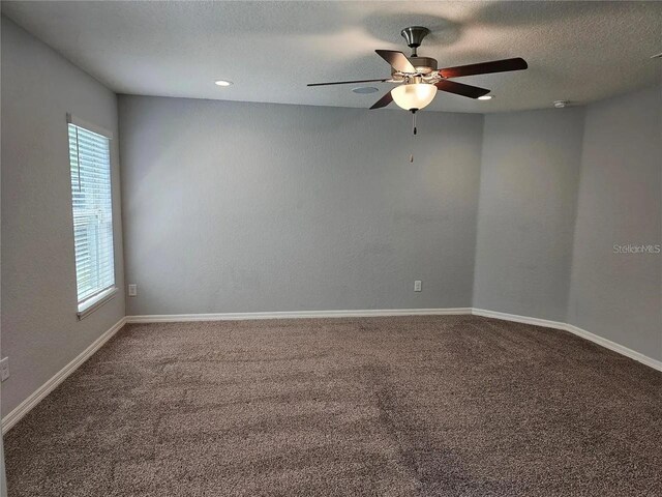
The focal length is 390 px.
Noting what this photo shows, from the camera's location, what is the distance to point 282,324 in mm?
4172

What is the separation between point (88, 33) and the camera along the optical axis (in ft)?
7.82

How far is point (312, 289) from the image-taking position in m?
4.42

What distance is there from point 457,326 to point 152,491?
325cm

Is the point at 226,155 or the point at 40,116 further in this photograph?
the point at 226,155

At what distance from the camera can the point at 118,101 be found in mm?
3812

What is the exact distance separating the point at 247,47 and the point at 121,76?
134 cm

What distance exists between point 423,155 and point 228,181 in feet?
7.15

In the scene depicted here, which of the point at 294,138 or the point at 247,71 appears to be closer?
the point at 247,71

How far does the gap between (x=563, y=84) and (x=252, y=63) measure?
8.24ft

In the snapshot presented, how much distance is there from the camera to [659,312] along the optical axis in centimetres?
324

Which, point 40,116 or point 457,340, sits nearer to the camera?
point 40,116

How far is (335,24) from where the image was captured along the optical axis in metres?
2.21

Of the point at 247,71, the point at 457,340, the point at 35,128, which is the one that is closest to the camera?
the point at 35,128

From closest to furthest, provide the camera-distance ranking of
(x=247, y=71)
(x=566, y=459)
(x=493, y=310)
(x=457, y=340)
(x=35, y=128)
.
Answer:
(x=566, y=459) < (x=35, y=128) < (x=247, y=71) < (x=457, y=340) < (x=493, y=310)

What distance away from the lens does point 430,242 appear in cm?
455

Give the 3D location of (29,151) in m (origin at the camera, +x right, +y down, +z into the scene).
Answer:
(-1.87, -0.60, 2.42)

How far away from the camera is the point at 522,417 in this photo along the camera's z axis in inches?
97.2

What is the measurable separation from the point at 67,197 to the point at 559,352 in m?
4.27

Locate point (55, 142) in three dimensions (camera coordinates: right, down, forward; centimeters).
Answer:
(-191, -73, 270)

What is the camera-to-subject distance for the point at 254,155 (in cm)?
412

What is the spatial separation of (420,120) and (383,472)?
140 inches

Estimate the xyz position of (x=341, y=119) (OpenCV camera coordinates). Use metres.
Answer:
(0.12, -1.40, 4.23)
